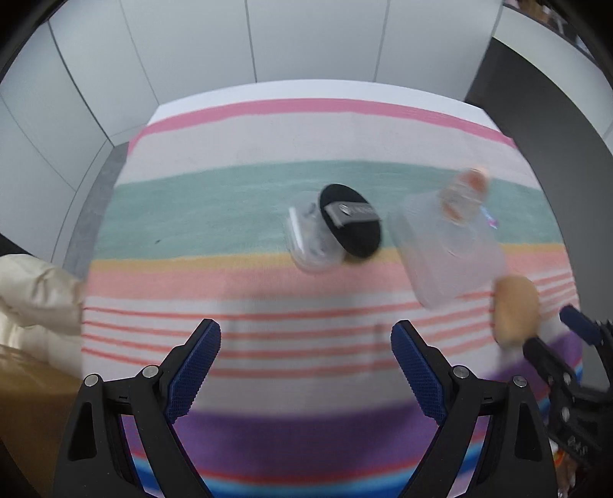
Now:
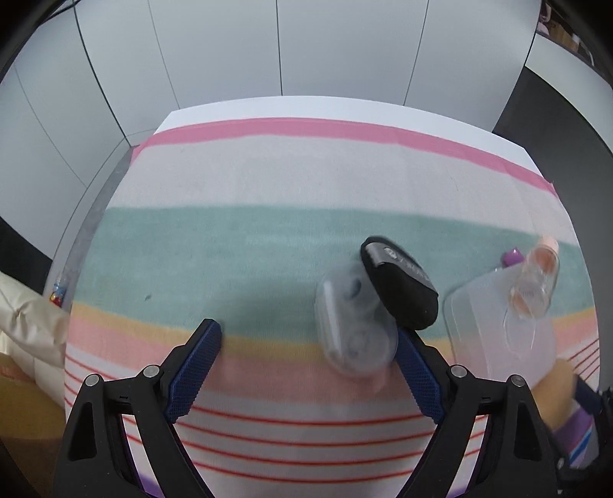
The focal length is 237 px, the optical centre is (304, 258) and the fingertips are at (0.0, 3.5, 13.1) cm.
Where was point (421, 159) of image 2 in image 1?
[370, 121]
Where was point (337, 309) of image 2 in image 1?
[299, 223]
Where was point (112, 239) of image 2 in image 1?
[124, 207]
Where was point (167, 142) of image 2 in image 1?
[160, 130]
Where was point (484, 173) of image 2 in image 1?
[430, 128]
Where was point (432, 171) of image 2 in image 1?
[380, 129]
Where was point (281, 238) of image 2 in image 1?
[256, 185]
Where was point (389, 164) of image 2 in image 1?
[342, 127]
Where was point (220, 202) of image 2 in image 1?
[210, 167]
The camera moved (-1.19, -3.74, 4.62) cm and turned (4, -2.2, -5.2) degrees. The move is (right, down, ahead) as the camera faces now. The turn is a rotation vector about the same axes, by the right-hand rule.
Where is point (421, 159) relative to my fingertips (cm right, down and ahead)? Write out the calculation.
Same point in image 1: (370, 121)
Lens distortion: too large to triangulate
Estimated depth ~ 18.1 cm
Right of the camera ~ 10.5 cm
Down from the camera ~ -9.0 cm
From the fingertips = (right, down, depth) - fingertips = (10.5, -9.0, 18.1) - (0.0, 3.5, 13.1) = (10.5, -12.5, 5.0) cm
Between the fingers? no
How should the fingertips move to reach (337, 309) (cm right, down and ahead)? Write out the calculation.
Same point in image 1: (299, 223)
Lens distortion: small
Corrected for the turn = (299, 223) rotated by (-4, 2.2, 5.2) degrees = (311, 240)
Parallax in y = 240 - 309 = -69 px
Pixels from centre = 240 - 258 = -18 px
Depth = (focal length * move down - pixels from centre * move ahead) / parallax = (237 * (-3.74) - (-18) * 4.62) / (-69) = (-886.38 - (-83.16)) / (-69) = -803.22 / (-69) = 11.6 cm
Right of the camera = (x - centre x) * depth / focal length = (337 - 304) * 11.6 / 237 = 1.6 cm
Down from the camera = (y - centre y) * depth / focal length = (309 - 258) * 11.6 / 237 = 2.5 cm
From the fingertips = (right, down, depth) - fingertips = (1.6, 2.5, 11.6) - (0.0, 3.5, 13.1) = (1.6, -1.0, -1.5) cm
Between the fingers? maybe
